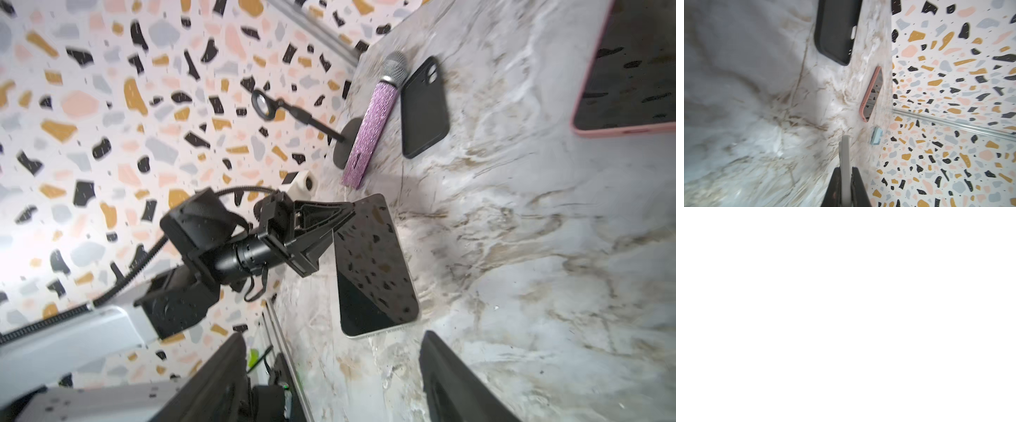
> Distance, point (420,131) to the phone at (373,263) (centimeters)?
21
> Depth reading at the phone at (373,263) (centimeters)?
23
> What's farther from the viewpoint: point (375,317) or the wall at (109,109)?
wall at (109,109)
